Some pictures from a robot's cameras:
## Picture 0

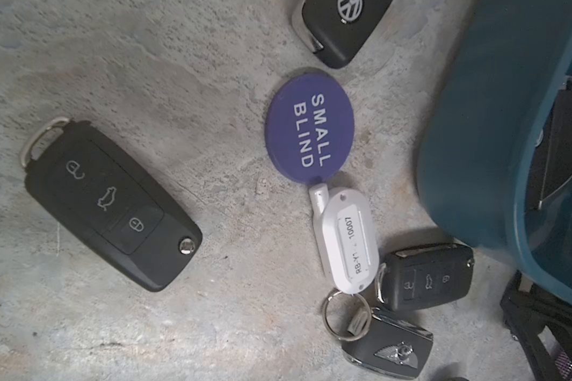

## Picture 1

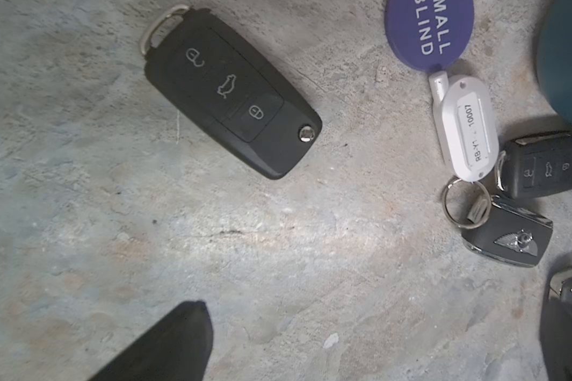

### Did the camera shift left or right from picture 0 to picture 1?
Left

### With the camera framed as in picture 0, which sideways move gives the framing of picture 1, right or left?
Left

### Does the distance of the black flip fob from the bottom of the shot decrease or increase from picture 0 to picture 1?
Increase

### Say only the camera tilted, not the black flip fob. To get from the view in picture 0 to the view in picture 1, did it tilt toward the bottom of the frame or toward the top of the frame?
Toward the bottom of the frame

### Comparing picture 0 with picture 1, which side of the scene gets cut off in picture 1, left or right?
Right

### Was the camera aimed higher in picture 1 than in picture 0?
No

